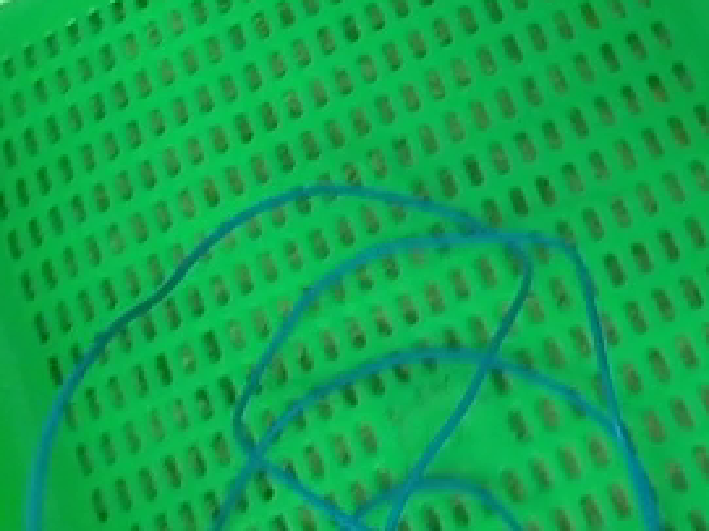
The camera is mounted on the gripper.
[INFO] foreground pick, the spot at [639, 464] vs the spot at [105, 430]: spot at [639, 464]
[INFO] measured depth of the spot at [644, 194] (centimetres): 22.6
[INFO] Euclidean the spot at [401, 302]–the spot at [357, 380] (centimetres): 2.1
[INFO] d(the spot at [417, 401], the spot at [639, 464]) (centimetres): 5.2
